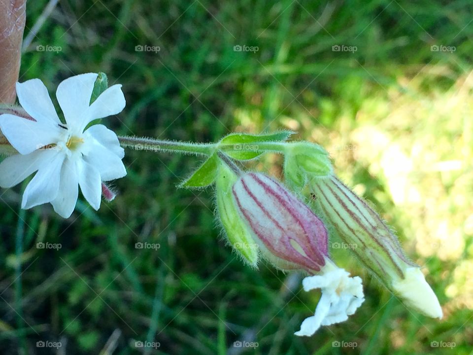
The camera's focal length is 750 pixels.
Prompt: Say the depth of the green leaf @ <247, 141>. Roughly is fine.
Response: 11 centimeters

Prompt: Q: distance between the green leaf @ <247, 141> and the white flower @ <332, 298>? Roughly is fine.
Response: 3 centimeters

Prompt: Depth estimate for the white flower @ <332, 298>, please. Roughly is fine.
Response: 10 centimeters

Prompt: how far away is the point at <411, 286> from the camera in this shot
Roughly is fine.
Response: 11 centimeters

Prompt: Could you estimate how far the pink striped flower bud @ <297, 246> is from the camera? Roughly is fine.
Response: 11 centimeters

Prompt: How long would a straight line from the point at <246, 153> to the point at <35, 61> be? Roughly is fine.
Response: 6 centimeters

